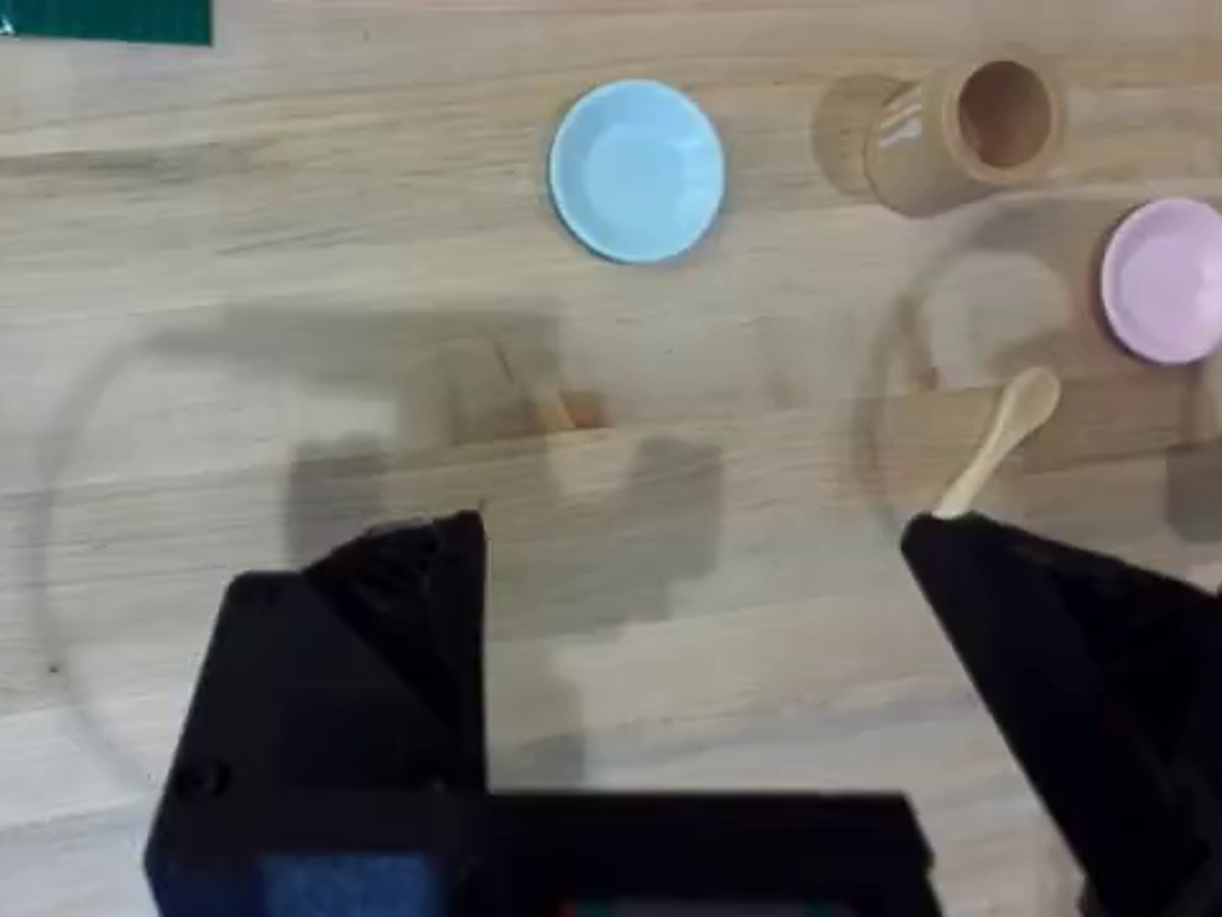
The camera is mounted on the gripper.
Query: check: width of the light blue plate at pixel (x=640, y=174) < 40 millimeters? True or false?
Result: false
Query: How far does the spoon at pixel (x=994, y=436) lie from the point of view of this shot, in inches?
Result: 18 inches
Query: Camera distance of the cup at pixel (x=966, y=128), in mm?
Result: 416 millimeters
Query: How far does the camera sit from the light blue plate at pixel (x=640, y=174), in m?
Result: 0.42 meters
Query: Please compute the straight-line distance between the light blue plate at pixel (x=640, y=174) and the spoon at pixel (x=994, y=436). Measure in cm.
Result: 21 centimeters
